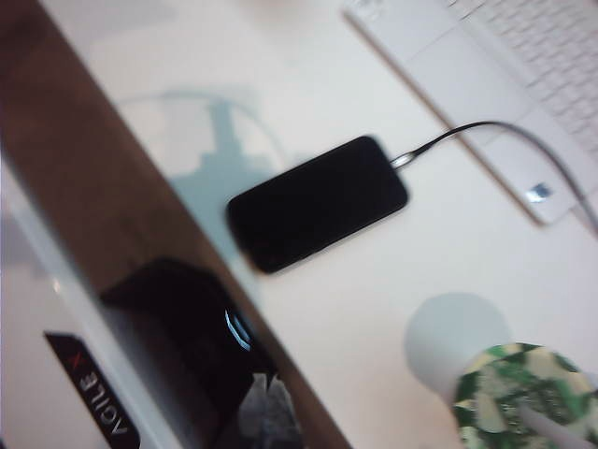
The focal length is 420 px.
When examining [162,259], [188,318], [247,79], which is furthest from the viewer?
[162,259]

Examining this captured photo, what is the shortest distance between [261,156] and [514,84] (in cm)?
25.7

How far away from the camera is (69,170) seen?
1.223 meters

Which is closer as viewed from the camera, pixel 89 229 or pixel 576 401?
pixel 576 401

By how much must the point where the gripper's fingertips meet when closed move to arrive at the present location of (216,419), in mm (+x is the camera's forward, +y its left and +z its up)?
(830, 182, -389)

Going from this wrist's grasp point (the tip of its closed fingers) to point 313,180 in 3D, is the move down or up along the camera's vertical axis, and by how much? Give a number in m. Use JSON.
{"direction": "up", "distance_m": 0.078}

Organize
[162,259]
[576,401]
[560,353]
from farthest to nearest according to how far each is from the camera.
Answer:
1. [162,259]
2. [560,353]
3. [576,401]

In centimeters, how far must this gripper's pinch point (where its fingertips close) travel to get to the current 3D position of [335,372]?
29.9

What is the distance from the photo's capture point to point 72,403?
37.9 centimetres

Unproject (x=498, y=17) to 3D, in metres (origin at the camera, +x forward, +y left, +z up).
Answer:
(0.432, -0.197, 0.208)

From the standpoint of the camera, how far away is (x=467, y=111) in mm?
415

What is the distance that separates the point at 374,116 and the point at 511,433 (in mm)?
290

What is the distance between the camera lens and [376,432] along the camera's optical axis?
367mm

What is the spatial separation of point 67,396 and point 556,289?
44.8 cm

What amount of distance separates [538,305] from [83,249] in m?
1.146

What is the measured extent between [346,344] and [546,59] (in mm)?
339

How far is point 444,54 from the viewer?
0.427 metres

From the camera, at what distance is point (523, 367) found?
0.932 feet

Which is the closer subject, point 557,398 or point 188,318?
point 557,398

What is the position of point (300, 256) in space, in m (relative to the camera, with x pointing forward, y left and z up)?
(0.389, 0.004, -0.031)

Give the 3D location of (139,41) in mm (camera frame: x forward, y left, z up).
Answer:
(448, 173, 190)

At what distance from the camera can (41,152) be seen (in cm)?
123.5

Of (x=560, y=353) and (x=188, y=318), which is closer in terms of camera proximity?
(x=560, y=353)

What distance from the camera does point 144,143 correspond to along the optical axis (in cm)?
42.5

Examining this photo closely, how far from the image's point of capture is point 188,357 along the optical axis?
38.98 inches

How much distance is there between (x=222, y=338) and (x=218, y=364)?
0.059 meters

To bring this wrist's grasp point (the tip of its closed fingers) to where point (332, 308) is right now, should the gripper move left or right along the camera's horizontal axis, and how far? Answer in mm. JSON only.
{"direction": "right", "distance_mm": 34}
